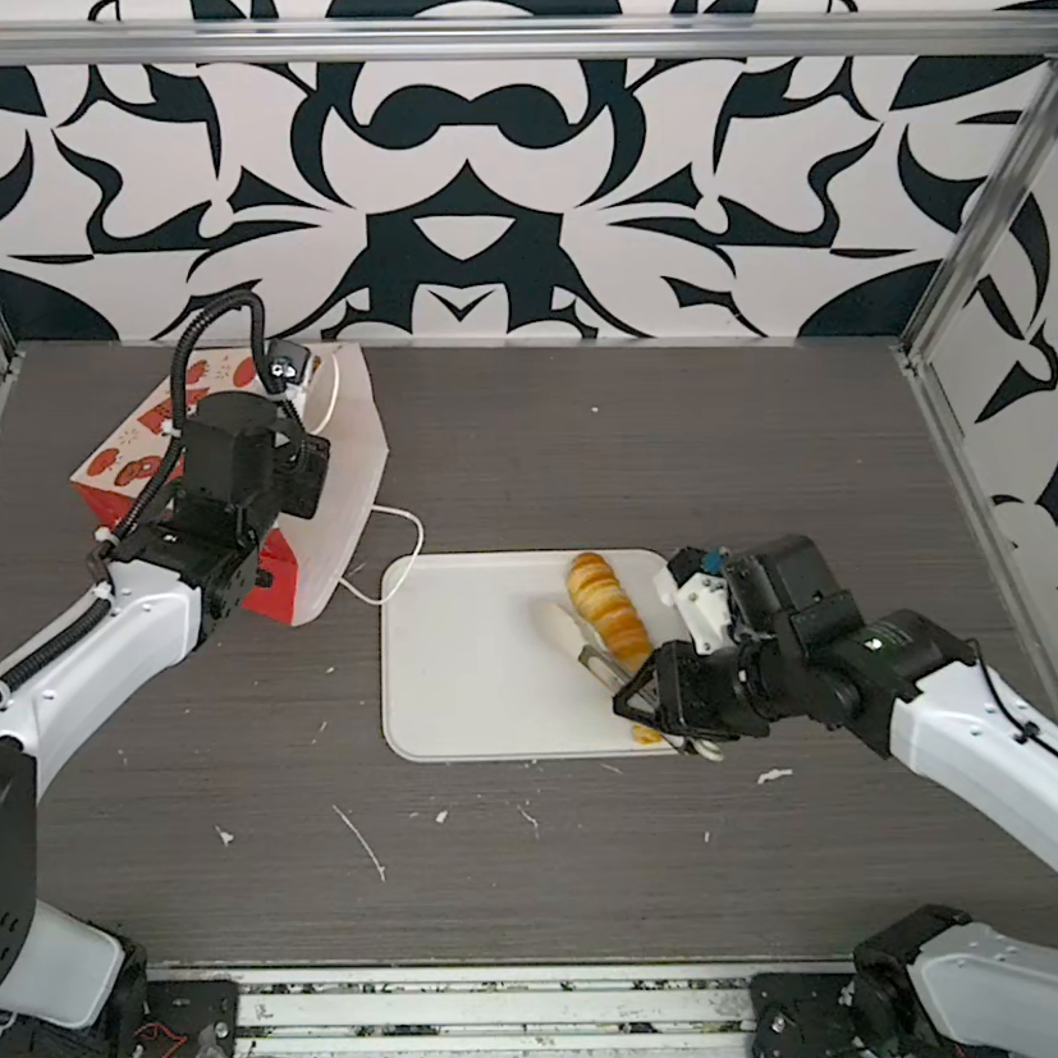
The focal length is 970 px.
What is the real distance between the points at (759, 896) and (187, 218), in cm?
90.5
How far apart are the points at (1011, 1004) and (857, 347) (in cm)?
84.7
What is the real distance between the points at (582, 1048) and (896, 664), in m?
0.402
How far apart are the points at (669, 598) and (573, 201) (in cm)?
52.7
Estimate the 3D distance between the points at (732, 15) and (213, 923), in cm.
96.2
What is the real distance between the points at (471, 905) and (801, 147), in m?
0.849
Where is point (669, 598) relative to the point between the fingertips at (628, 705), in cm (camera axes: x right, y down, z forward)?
2.7, -9.5, -2.8
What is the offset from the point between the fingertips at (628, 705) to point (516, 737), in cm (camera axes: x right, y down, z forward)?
-8.7, 5.2, 8.3
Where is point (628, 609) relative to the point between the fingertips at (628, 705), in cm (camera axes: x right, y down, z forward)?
3.4, -5.4, 15.9
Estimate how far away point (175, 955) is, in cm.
79.5
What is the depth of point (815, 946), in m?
0.798
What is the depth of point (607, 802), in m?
0.876
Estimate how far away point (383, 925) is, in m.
0.811
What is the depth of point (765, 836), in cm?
85.7
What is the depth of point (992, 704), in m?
0.543
